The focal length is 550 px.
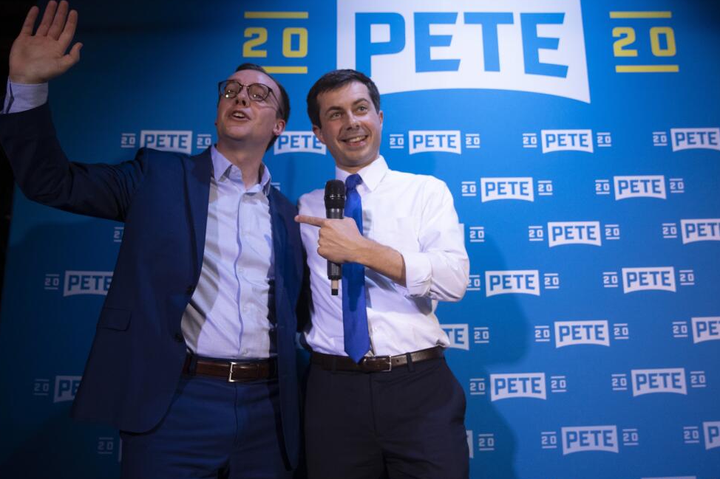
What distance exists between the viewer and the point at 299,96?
2.71m

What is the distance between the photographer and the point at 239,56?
2.76 meters

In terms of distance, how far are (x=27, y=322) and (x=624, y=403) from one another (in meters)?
2.72

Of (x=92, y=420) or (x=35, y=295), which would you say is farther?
(x=35, y=295)

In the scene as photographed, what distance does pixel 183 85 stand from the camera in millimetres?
2733

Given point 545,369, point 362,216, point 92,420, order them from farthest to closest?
point 545,369, point 362,216, point 92,420

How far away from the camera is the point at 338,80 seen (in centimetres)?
208

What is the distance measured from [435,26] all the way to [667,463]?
7.65ft

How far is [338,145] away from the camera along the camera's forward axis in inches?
80.3

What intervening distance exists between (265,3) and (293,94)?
540mm

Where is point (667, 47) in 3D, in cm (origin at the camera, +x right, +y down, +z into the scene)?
(160, -100, 282)

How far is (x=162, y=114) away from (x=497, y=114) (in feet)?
5.43

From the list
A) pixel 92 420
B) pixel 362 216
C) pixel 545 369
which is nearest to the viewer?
pixel 92 420

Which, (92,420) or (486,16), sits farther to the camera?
(486,16)

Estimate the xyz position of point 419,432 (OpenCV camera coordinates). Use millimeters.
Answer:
(190, 614, 1758)

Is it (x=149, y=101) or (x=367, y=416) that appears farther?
(x=149, y=101)

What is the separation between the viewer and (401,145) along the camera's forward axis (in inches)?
104

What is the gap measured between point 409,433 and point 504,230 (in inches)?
47.0

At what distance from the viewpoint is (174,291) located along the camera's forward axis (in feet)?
5.58

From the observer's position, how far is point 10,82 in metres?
1.50

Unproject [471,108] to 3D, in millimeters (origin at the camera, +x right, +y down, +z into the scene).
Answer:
(555, -652, 2716)

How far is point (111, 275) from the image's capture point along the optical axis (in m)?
2.58

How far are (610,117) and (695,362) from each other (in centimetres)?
123
